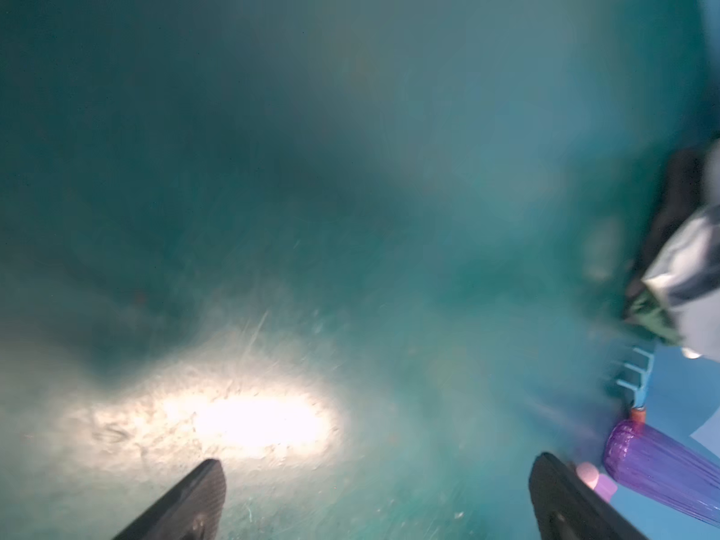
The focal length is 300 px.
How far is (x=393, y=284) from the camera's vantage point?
180 mm

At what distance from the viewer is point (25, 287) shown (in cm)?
10.3

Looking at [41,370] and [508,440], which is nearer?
[41,370]

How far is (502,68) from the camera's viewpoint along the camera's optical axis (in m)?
0.195

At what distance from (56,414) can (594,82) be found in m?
0.396

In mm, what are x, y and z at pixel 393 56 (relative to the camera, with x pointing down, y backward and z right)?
(-100, -154, 17)

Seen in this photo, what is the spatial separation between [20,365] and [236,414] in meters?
0.076

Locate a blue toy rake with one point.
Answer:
[640, 394]

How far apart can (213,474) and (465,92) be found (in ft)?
0.685

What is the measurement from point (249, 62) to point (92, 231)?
82mm

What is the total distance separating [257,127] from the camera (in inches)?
5.08

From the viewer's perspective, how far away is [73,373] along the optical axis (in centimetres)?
11.3

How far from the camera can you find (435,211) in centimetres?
18.7

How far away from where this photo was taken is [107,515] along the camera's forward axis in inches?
4.95

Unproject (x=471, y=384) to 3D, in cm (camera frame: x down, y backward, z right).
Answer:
(8.8, -24.2, 9.3)

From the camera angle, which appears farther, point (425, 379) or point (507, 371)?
point (507, 371)

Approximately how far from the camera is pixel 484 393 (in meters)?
0.254

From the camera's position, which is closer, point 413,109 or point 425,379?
point 413,109
